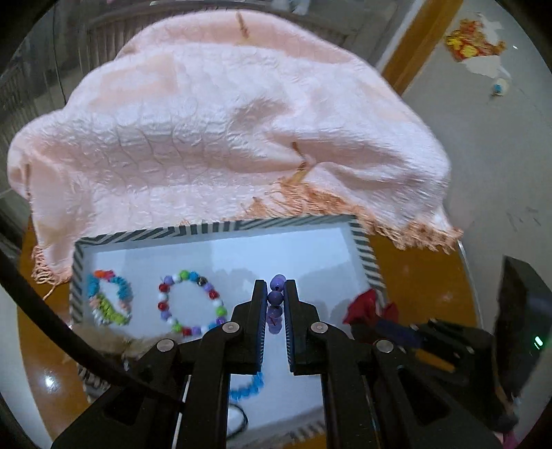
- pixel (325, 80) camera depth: 24.8 centimeters.
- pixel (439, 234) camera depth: 33.1 centimeters.
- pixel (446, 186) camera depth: 28.1 centimeters.
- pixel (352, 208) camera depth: 30.6 centimeters.
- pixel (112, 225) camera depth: 19.7 centimeters.
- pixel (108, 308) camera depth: 14.9 centimeters.
